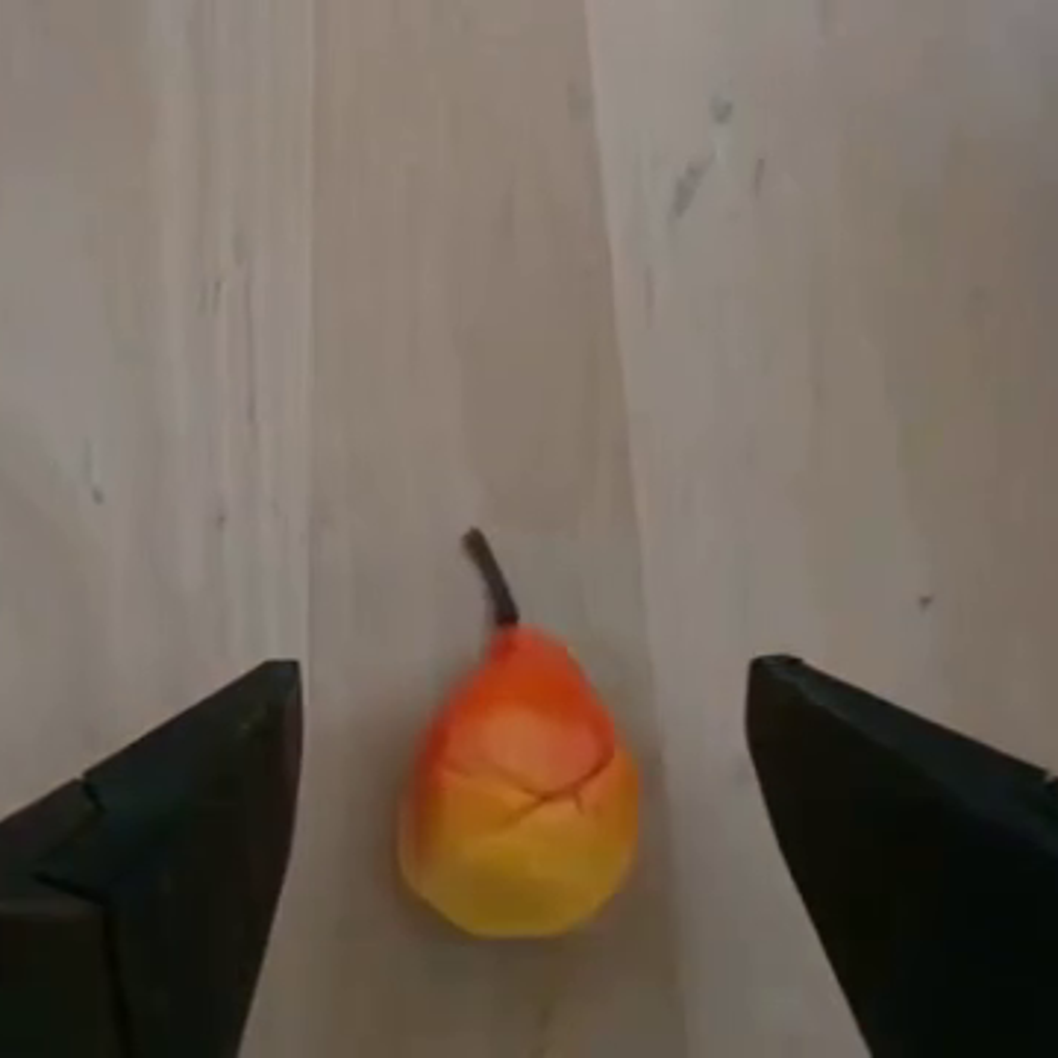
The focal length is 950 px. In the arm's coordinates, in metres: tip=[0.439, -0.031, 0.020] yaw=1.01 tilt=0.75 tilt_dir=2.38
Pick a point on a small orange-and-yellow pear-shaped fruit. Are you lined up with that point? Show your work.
Small orange-and-yellow pear-shaped fruit: pixel (515, 792)
Going straight down, the gripper lands at: (521, 693)
Error right in the picture: about -0.003 m
Error up in the picture: about -0.011 m
Picture right, in the arm's axes = (cos(yaw), sin(yaw)) = (cos(1.01), sin(1.01)) = (0.532, 0.847)
Picture up, in the arm's axes = (-sin(yaw), cos(yaw)) = (-0.847, 0.532)
Move = error right * picture right + error up * picture up = -0.003 * (0.532, 0.847) + (-0.011) * (-0.847, 0.532) = (0.008, -0.008) m
Goal = tip + move = (0.439, -0.031) + (0.008, -0.008) = (0.447, -0.039) m
Length of the move = sqrt(0.008^2 + (-0.008)^2) = 0.011 m
Lined up (within 0.02 m)? 0.011 < 0.02, so yes
